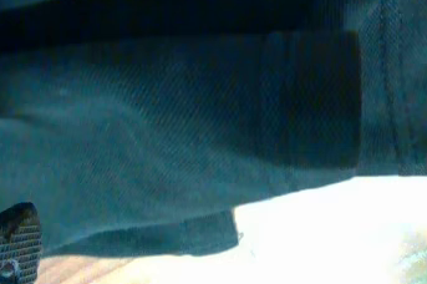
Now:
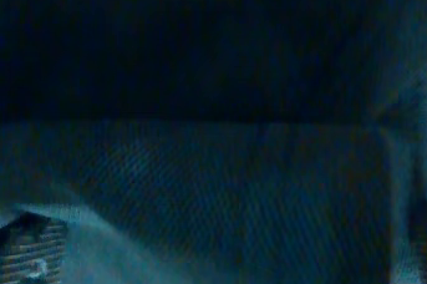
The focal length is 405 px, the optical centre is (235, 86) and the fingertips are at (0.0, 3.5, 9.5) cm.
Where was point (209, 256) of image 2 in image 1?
[235, 120]
